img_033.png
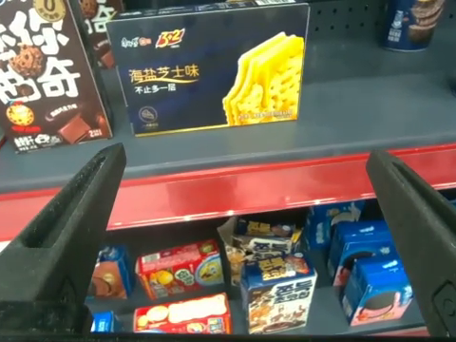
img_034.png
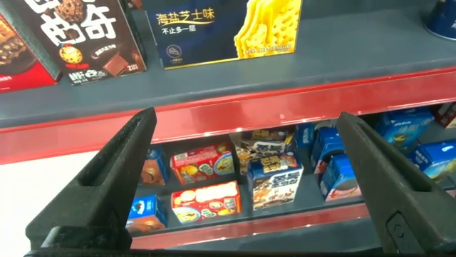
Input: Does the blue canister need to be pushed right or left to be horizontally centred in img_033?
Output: Left.
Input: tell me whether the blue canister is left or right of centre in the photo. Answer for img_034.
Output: Right.
